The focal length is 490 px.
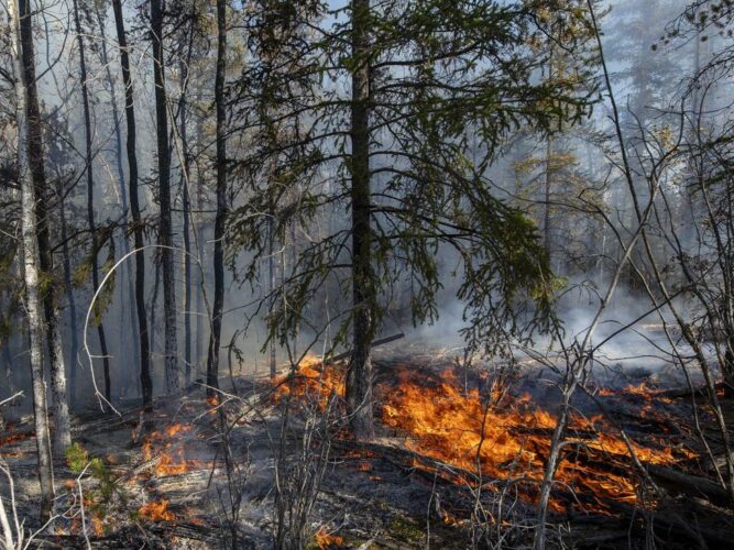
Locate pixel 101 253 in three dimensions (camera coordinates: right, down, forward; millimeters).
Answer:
(-22695, -1848, 43558)

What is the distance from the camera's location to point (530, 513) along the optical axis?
558 centimetres

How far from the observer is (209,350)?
3.56 metres

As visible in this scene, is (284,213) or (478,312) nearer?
(284,213)

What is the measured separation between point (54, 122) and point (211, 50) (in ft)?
55.9

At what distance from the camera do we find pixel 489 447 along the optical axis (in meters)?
7.53

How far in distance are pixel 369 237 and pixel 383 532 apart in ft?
12.7

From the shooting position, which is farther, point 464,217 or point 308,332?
point 308,332

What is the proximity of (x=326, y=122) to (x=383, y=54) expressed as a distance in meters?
1.59

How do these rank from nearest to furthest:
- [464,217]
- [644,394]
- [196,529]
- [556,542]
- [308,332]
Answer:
[556,542]
[196,529]
[464,217]
[644,394]
[308,332]

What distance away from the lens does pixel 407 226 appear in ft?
27.9

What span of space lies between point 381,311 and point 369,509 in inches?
96.9

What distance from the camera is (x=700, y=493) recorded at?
467cm

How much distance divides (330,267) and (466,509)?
3.51 m

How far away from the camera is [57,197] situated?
737cm

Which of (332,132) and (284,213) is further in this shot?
(332,132)

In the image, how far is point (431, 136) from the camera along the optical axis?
6812 mm

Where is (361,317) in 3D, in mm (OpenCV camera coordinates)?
(-74, 657, 7616)

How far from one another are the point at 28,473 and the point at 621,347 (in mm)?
15322

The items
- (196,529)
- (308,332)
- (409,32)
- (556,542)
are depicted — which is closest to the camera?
(556,542)

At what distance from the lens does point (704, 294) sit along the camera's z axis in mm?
2667

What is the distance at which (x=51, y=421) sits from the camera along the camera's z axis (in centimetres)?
1151

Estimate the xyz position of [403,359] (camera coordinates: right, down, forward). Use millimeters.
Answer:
(1130, 2571, 14920)
